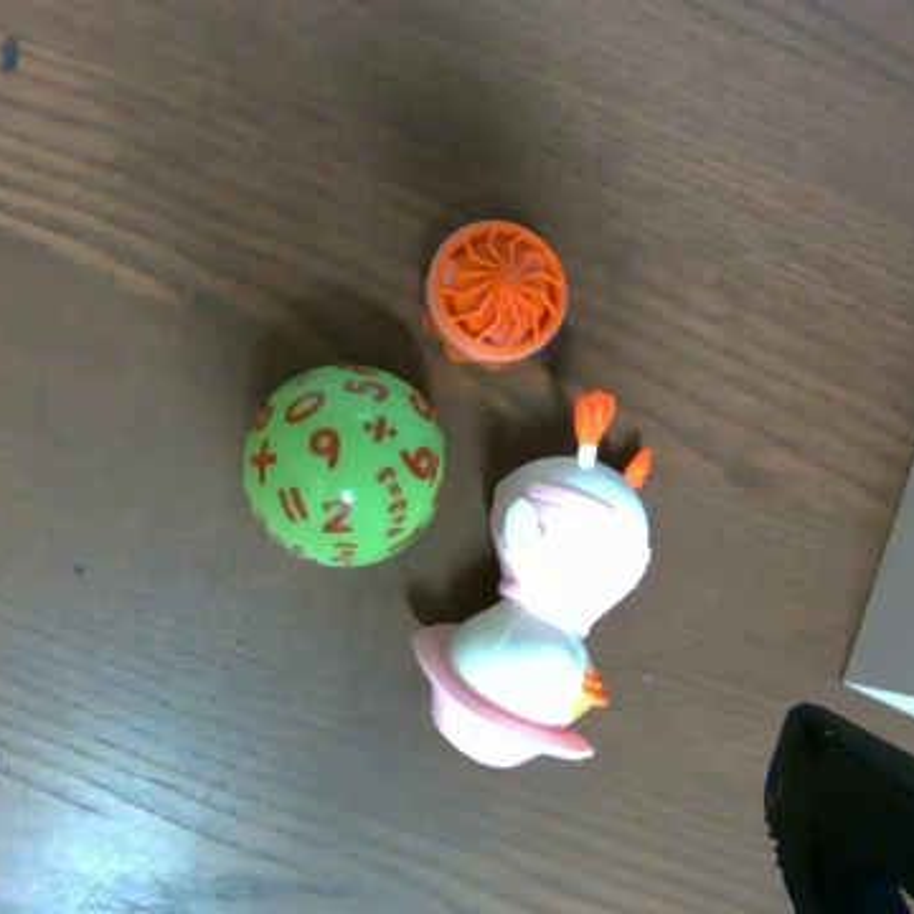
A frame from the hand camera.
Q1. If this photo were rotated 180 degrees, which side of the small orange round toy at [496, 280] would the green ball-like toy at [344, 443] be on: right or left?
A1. right

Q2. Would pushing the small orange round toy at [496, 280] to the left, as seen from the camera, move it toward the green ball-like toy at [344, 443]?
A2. yes

